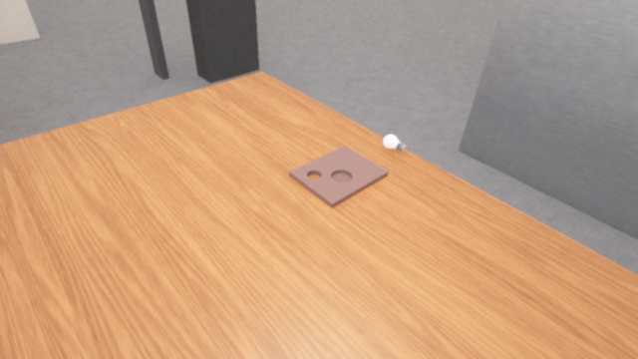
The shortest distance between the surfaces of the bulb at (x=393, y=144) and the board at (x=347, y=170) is 5.5cm.
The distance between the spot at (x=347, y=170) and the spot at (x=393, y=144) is 11.0cm.
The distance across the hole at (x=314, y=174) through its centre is 2.3cm.
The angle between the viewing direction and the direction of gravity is 52 deg.
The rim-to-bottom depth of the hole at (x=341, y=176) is 0.7cm.
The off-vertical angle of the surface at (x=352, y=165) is 90 deg.
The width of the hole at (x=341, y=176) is 3.4cm.
